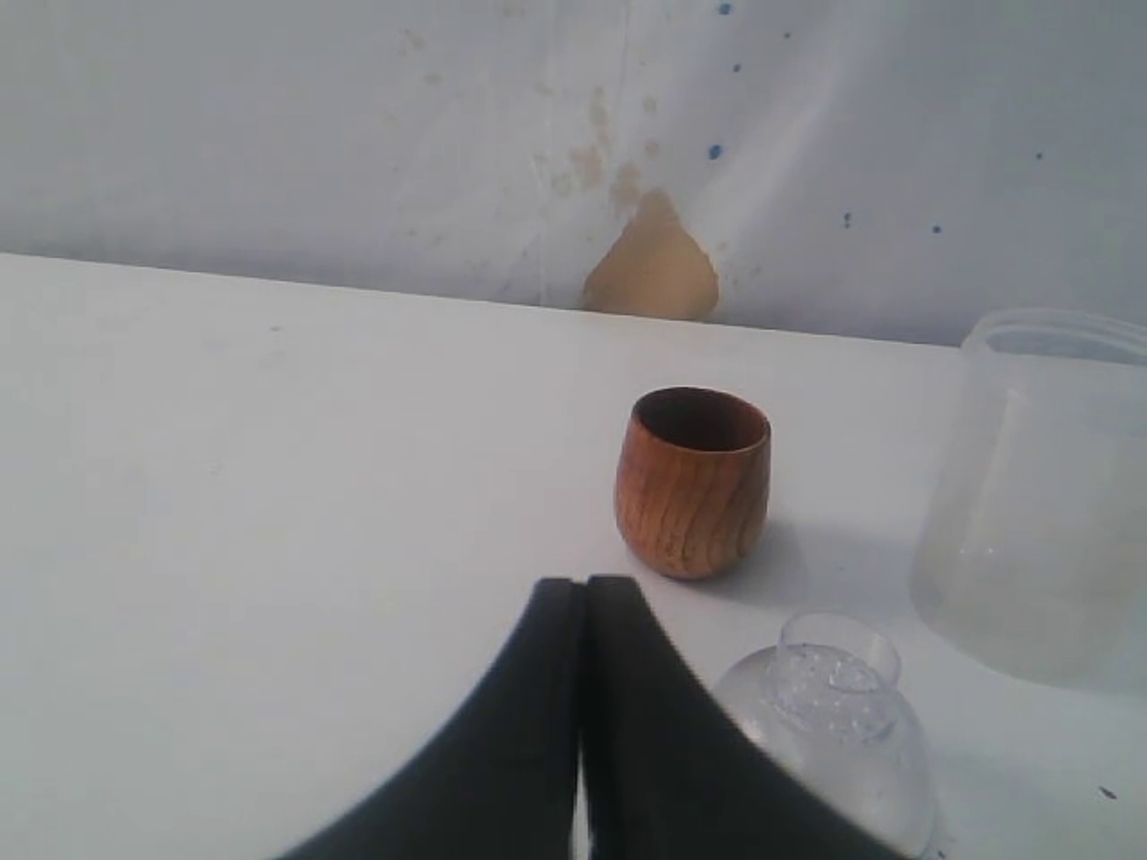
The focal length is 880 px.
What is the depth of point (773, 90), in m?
0.692
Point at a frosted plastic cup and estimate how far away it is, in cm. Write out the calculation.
Pixel: (1043, 493)
Endpoints: (1028, 310), (1028, 679)
Size in the image = 679 - 310 = 369 px
True size ≈ 16.1 cm
Distance = focal length × true size / size in the image = 880 × 16.1 / 369 = 38.4 cm
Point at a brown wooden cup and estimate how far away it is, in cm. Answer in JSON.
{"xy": [694, 481], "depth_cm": 39.0}
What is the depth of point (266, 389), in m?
0.585
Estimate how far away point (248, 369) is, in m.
0.610
